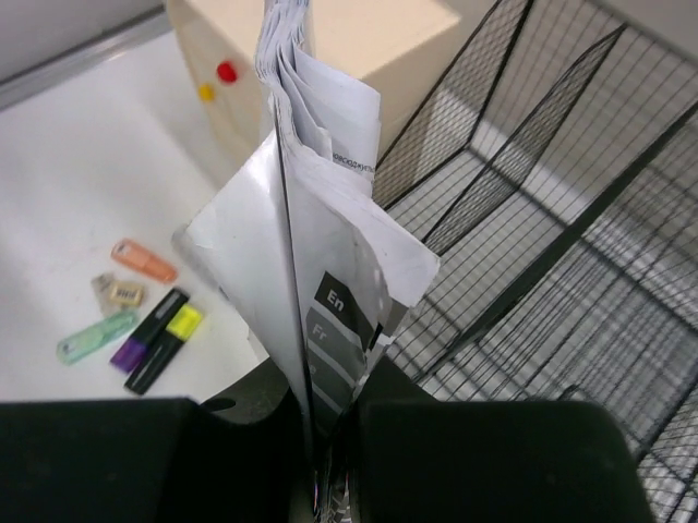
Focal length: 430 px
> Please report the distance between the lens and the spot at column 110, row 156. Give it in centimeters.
58.3
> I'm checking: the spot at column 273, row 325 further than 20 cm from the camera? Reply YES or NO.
NO.
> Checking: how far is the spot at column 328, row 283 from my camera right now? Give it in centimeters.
8.4
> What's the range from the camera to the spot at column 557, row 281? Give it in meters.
0.524
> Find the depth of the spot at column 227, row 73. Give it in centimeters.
37.9
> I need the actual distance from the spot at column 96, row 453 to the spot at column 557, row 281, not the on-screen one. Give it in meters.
0.563
